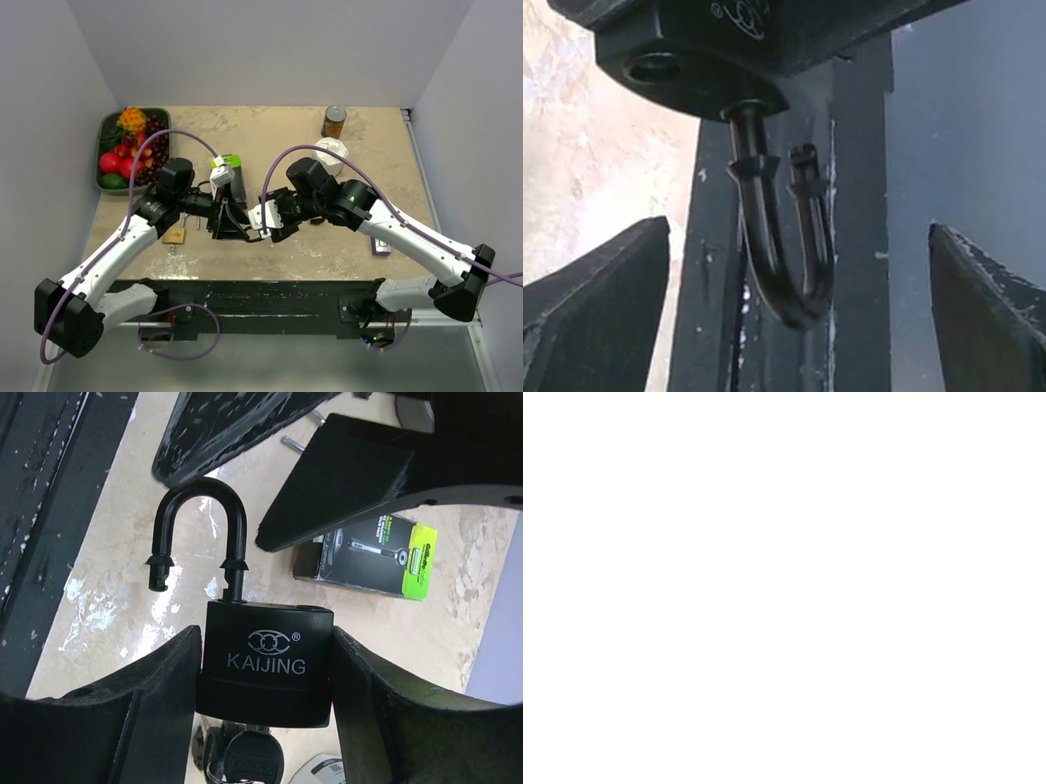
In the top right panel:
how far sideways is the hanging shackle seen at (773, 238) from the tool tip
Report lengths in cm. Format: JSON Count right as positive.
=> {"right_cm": -0.5}
